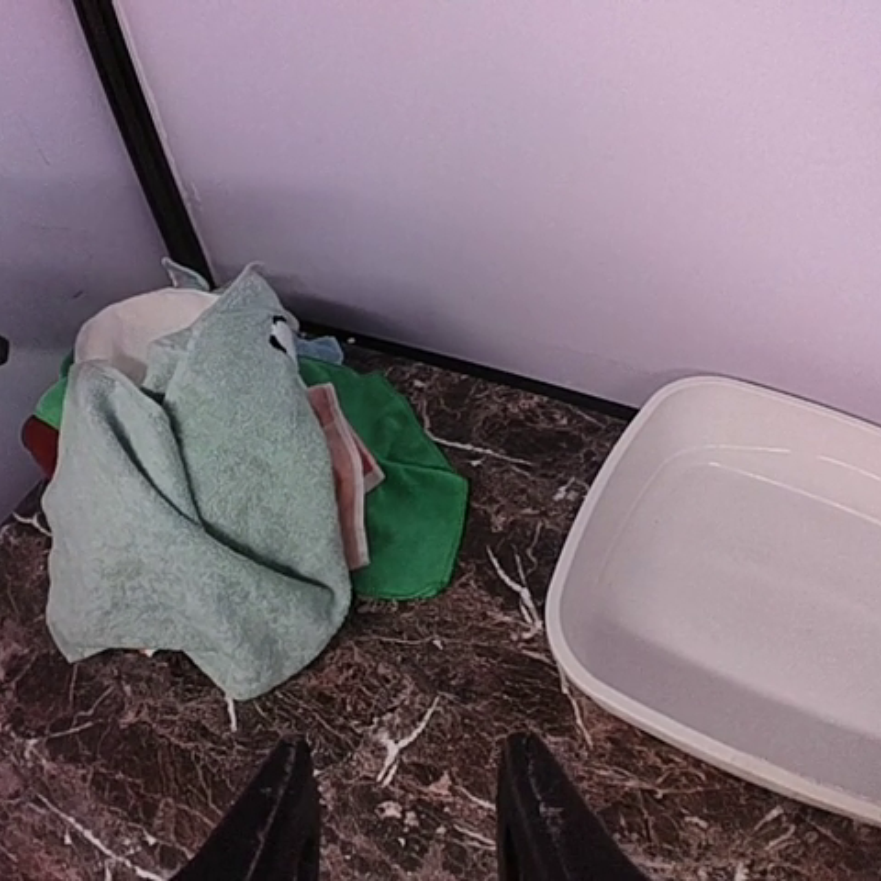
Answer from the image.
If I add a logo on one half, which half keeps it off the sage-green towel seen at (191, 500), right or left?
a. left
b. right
b.
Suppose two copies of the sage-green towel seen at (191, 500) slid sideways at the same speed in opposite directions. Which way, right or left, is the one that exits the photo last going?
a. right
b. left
a.
